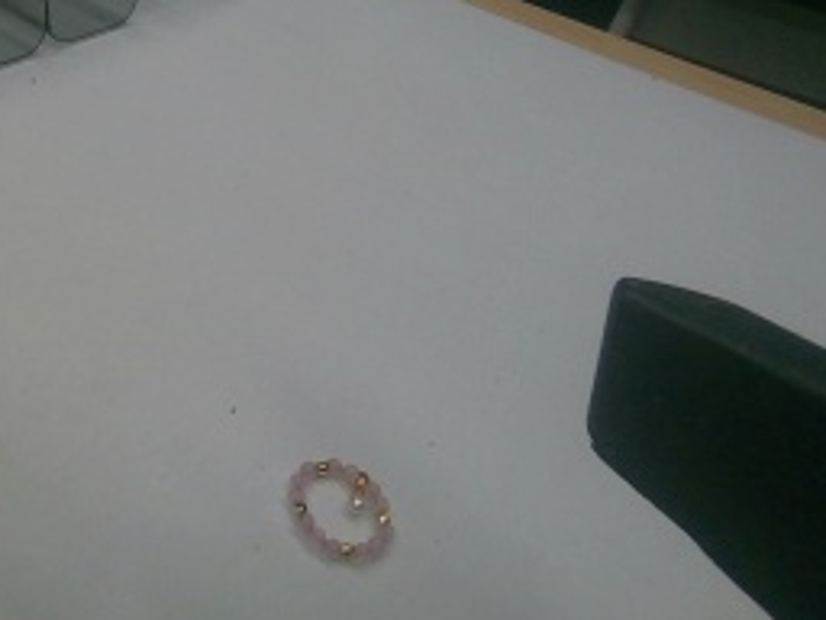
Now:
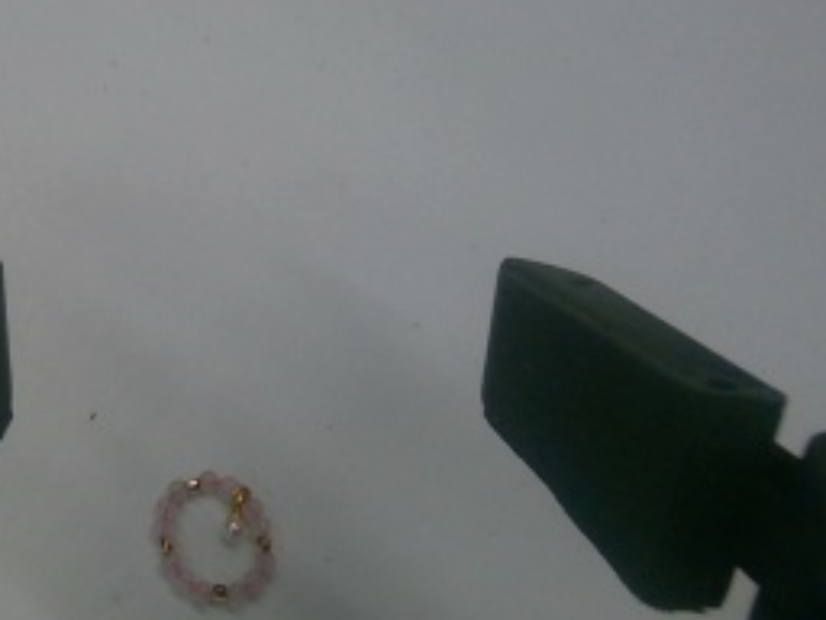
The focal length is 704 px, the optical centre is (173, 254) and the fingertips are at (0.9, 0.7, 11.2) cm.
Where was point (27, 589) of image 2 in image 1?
[177, 531]
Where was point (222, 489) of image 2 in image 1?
[345, 474]
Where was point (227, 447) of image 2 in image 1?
[348, 443]
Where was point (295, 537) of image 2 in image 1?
[407, 521]
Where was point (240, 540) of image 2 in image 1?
[363, 513]
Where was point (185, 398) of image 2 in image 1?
[311, 404]
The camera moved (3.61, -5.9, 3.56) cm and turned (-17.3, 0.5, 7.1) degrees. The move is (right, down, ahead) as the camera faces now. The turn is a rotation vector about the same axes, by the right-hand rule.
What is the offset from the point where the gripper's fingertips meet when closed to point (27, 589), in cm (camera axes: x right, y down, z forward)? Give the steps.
In image 1: (177, 531)
Lens distortion: small
With the camera's turn undone = (177, 531) rotated by (17.3, -0.5, -7.1) degrees = (190, 304)
Shift in y = 304 - 589 = -285 px
Pixels from centre = 304 - 254 = 50 px
Depth = (focal length · move down - pixels from centre · move ahead) / shift = (704 · (-5.9) - 50 · 3.56) / (-285) = (-4153.6 - 178) / (-285) = -4331.6 / (-285) = 15.2 cm
Right of the camera = (x - centre x) · depth / focal length = (27 - 173) · 15.2 / 704 = -3.2 cm
Down from the camera = (y - centre y) · depth / focal length = (589 - 254) · 15.2 / 704 = 7.2 cm
From the fingertips = (right, down, depth) - fingertips = (-3.2, 7.2, 15.2) - (0.9, 0.7, 11.2) = (-4.1, 6.5, 4.0) cm
Between the fingers? no
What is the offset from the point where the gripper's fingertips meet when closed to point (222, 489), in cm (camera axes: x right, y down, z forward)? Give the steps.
In image 1: (345, 474)
Lens distortion: small
With the camera's turn undone = (345, 474) rotated by (17.3, -0.5, -7.1) degrees = (343, 234)
Shift in y = 234 - 489 = -255 px
Pixels from centre = 234 - 254 = -20 px
Depth = (focal length · move down - pixels from centre · move ahead) / shift = (704 · (-5.9) - (-20) · 3.56) / (-255) = (-4153.6 - (-71.2)) / (-255) = -4082.4 / (-255) = 16.0 cm
Right of the camera = (x - centre x) · depth / focal length = (222 - 173) · 16.0 / 704 = 1.1 cm
Down from the camera = (y - centre y) · depth / focal length = (489 - 254) · 16.0 / 704 = 5.3 cm
From the fingertips = (right, down, depth) - fingertips = (1.1, 5.3, 16.0) - (0.9, 0.7, 11.2) = (0.2, 4.6, 4.8) cm
Between the fingers? no
